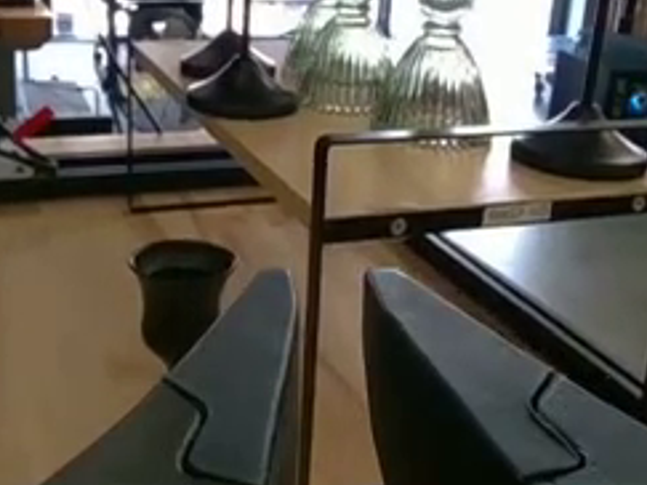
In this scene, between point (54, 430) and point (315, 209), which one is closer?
point (315, 209)

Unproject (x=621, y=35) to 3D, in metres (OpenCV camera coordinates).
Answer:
(1.241, -0.865, 3.642)

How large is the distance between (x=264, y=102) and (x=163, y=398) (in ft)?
1.425

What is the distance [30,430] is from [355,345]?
0.206 meters

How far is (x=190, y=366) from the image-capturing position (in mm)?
78

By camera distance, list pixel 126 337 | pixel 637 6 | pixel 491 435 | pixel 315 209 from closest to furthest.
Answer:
pixel 491 435
pixel 315 209
pixel 126 337
pixel 637 6

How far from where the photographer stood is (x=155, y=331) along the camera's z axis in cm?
25.3

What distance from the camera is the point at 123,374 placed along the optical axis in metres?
0.506

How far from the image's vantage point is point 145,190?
2.568 feet

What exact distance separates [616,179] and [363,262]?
0.912 ft

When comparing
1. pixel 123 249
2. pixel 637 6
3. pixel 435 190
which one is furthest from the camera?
pixel 637 6

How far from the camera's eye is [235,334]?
8.5 centimetres

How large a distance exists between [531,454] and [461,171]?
0.369 m

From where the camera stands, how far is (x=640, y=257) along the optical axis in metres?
3.030

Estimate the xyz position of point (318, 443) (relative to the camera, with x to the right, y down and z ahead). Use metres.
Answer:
(-0.004, 0.103, 0.459)

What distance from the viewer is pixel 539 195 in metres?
0.405

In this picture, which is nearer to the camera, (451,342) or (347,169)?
(451,342)

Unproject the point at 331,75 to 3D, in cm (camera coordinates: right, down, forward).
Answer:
(0.4, -10.0, 51.7)

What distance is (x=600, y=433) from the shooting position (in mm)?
69

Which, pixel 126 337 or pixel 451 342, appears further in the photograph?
pixel 126 337

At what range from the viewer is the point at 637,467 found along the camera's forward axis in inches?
2.53

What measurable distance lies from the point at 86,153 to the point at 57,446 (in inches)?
17.08
